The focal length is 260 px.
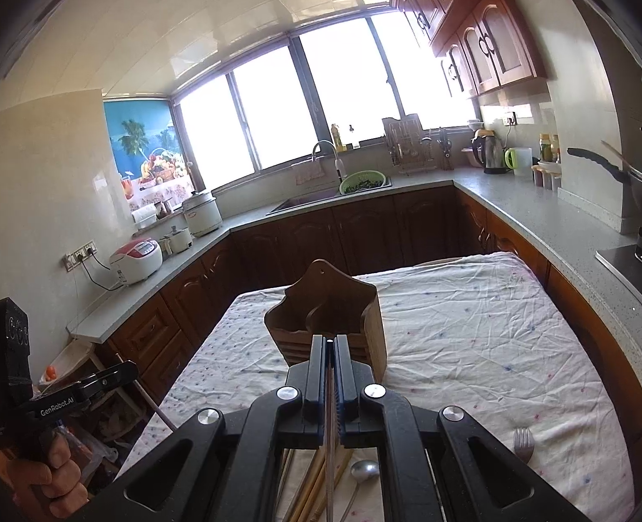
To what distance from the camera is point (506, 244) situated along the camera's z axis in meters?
0.691

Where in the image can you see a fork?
[523, 442]

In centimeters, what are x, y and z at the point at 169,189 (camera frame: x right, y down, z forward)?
(-136.6, -66.3, 197.1)

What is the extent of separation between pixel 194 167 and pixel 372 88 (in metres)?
1.828

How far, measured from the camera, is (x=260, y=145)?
211.6cm

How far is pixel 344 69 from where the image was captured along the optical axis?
1.673 meters

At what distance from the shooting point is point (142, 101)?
1.582 metres

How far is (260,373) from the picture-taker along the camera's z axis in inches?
16.92

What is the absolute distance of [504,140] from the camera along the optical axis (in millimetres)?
1292

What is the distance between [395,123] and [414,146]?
0.209 metres

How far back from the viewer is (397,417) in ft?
0.200

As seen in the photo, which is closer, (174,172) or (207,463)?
(207,463)

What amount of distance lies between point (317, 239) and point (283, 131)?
1.151 m

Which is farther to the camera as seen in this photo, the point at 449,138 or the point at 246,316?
the point at 449,138

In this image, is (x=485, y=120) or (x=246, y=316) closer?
(x=246, y=316)

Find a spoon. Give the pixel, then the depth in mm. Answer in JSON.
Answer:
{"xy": [363, 471], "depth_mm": 222}

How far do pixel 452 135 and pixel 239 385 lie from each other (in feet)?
6.140

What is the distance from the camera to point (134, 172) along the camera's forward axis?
5.168ft

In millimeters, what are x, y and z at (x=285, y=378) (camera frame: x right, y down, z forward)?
(-63, 201, 406)
